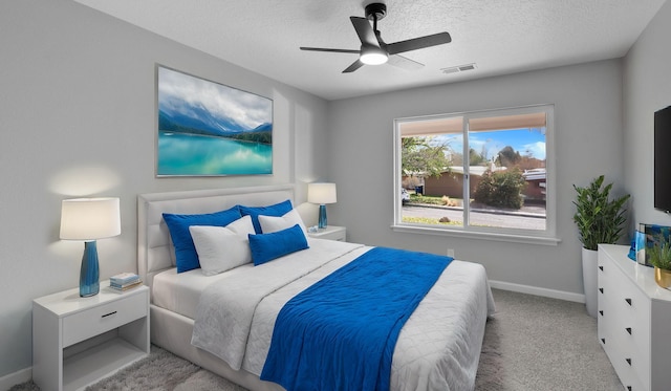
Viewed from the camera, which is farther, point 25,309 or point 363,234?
point 363,234

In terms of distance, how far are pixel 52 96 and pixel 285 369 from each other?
2.33m

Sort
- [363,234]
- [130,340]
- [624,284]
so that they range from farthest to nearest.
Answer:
[363,234], [130,340], [624,284]

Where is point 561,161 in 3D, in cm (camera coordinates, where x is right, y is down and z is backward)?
(245, -36, -352)

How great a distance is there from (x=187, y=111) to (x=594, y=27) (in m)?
3.54

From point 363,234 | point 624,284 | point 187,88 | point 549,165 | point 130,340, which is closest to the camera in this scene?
point 624,284

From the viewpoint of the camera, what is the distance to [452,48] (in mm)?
3037

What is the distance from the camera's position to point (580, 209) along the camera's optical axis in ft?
10.5

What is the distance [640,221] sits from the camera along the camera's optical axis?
2.80 m

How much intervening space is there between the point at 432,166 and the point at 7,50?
419 cm

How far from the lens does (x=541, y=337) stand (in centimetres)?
271

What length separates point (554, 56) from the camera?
321cm

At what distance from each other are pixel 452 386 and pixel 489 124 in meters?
3.33

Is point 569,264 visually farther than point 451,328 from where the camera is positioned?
Yes

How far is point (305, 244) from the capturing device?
125 inches

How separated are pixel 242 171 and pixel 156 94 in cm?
111

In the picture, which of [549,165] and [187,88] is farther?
[549,165]

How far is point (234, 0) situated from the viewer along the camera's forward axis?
2.25m

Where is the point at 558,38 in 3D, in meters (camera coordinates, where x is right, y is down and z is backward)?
(1.93, -1.36, -2.81)

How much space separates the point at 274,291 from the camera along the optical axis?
2125 millimetres

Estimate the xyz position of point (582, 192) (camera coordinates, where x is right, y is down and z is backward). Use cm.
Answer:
(242, -3, -319)

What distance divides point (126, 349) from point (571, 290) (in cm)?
427

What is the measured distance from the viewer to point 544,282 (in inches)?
144
